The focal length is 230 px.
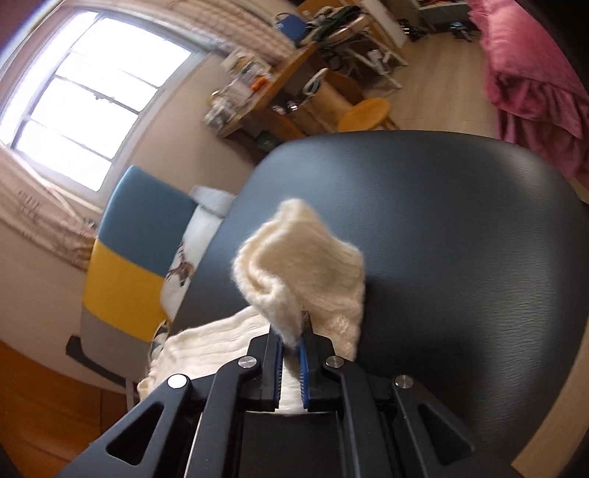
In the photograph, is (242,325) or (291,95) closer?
(242,325)

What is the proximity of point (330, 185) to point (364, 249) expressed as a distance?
9.8 centimetres

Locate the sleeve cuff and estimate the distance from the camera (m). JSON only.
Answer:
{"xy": [298, 265], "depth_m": 0.124}

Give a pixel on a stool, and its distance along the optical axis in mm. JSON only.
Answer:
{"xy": [364, 114], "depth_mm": 716}

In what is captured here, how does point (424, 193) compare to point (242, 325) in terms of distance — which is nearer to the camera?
point (424, 193)

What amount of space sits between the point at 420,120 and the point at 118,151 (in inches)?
61.37

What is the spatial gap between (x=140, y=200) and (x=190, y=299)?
664 mm

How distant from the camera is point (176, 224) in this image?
87.4 centimetres

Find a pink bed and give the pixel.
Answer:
(530, 66)

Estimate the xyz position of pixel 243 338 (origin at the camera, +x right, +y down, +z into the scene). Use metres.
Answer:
(-0.054, 0.097, 0.246)

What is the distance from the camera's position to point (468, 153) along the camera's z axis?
128 mm

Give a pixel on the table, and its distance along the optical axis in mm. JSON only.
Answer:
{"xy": [460, 239], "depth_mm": 120}

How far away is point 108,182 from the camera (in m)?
0.91

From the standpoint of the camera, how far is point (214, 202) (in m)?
0.58

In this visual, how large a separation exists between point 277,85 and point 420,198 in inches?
30.82

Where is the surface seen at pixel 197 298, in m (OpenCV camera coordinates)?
(-0.175, 0.082, 0.401)

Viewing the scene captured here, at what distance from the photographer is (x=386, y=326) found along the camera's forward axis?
14.0 cm

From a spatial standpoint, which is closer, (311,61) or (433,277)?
(433,277)

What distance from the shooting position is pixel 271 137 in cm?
109.7

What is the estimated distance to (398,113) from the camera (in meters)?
0.89

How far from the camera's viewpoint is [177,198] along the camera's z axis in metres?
0.86
